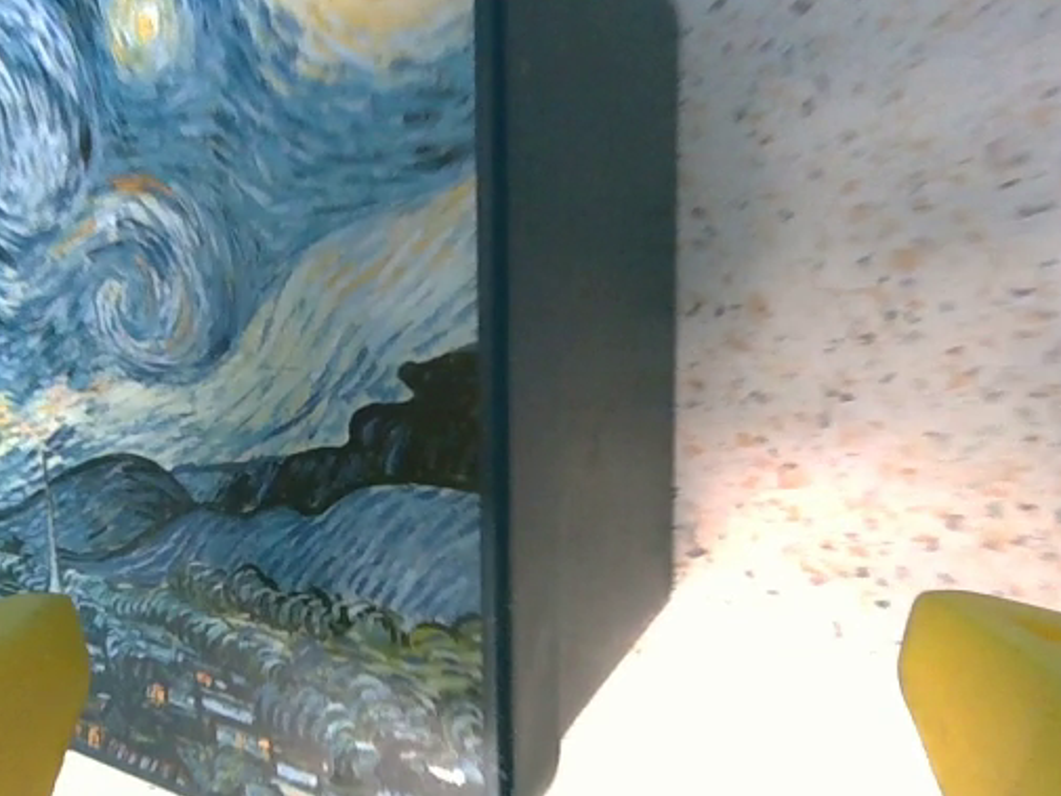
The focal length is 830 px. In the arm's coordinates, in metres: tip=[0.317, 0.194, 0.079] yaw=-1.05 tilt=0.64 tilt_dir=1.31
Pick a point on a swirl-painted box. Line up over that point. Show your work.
Swirl-painted box: pixel (238, 194)
Going straight down, the gripper lands at: (490, 635)
Offset right in the picture ≈ -0.028 m
Offset up in the picture ≈ 0.050 m
Picture right, in the arm's axes = (cos(yaw), sin(yaw)) = (cos(-1.05), sin(-1.05)) = (0.498, -0.867)
Picture up, in the arm's axes = (-sin(yaw), cos(yaw)) = (0.867, 0.498)
Move = offset right × picture right + offset up × picture up = -0.028 × (0.498, -0.867) + 0.050 × (0.867, 0.498) = (0.029, 0.049) m
Target = tip + move = (0.317, 0.194) + (0.029, 0.049) = (0.346, 0.243) m
Length of the move = √(0.029² + 0.049²) = 0.057 m
Lined up before the move (within 0.02 m)? 0.057 ≥ 0.02, so no
